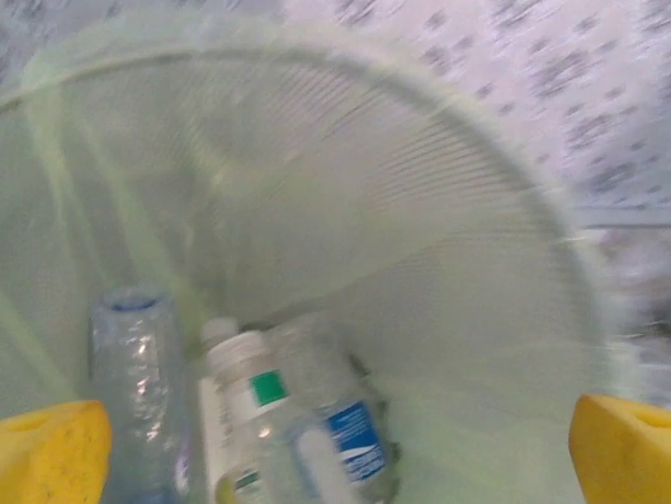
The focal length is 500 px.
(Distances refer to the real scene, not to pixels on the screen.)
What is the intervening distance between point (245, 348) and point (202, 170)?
0.407 feet

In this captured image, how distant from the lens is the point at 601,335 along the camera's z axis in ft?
0.51

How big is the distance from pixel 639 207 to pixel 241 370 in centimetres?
48.6

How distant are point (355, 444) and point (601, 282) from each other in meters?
0.22

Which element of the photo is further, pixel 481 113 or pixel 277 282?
pixel 277 282

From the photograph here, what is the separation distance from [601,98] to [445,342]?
1.031ft

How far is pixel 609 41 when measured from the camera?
38.5 cm

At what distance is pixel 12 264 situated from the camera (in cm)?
22.7

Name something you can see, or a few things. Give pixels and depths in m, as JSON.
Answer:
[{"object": "green label", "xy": [268, 387], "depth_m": 0.328}, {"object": "blue label", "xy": [344, 429], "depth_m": 0.341}, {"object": "bin", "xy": [452, 213], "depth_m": 0.216}]

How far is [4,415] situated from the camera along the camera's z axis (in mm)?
232

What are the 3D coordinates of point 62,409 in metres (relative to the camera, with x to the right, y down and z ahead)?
(-0.047, 0.027, 0.085)

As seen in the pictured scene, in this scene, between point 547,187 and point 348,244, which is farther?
point 348,244

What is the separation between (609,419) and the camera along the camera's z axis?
0.08 meters

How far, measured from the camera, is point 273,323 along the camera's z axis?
380 mm

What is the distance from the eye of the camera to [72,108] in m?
0.22

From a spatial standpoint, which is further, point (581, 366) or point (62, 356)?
point (62, 356)

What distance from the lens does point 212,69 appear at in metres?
0.23

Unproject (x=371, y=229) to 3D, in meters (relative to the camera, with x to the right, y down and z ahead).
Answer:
(0.018, -0.012, 0.261)
